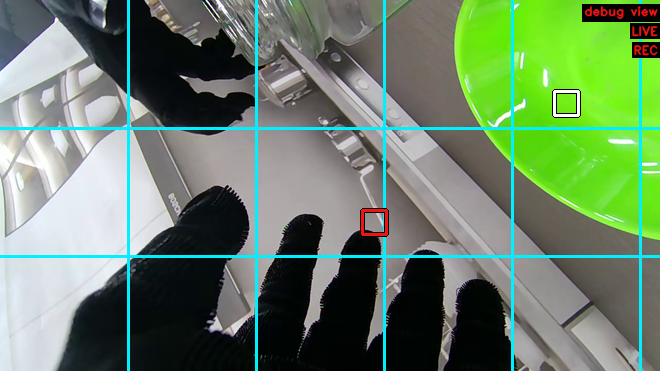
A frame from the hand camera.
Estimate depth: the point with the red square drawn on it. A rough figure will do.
47 cm
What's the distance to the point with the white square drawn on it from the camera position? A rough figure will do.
20 cm
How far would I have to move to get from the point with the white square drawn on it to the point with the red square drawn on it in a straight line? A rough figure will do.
31 cm
